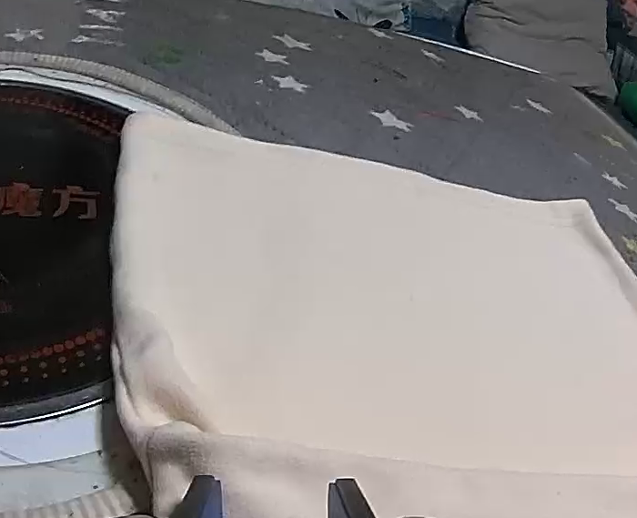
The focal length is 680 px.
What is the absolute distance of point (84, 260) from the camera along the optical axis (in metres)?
0.251

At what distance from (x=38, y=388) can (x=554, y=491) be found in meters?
0.169

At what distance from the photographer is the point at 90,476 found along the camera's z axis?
0.585ft

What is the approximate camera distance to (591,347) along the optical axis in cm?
30.1

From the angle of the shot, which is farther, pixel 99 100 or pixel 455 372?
pixel 99 100

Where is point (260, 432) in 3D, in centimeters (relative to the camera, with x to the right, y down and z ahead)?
(-1.8, 5.3, 20.3)

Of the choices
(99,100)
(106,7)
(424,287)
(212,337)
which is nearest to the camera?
(212,337)

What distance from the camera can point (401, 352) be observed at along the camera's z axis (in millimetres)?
256

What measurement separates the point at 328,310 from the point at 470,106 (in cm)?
33.7

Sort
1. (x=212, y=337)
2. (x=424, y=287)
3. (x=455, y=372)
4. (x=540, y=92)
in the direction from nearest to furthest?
(x=212, y=337) < (x=455, y=372) < (x=424, y=287) < (x=540, y=92)

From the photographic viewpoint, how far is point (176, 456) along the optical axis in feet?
0.553

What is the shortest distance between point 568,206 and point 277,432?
27.2cm

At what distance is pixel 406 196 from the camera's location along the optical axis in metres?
0.354

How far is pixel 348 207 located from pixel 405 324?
0.080 metres

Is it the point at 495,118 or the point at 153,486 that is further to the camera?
the point at 495,118

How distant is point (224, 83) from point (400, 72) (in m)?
0.189

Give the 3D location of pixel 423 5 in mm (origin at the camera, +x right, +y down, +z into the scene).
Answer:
(346, -827, 2078)

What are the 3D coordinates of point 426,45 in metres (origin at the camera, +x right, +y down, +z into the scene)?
(0.110, -0.217, 0.657)

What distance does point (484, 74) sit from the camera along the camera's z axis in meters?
0.639

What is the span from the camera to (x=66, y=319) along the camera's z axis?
0.736 ft

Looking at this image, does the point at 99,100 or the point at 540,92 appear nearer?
the point at 99,100

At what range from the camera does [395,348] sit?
25.7 centimetres

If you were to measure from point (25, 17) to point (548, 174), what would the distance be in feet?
1.273
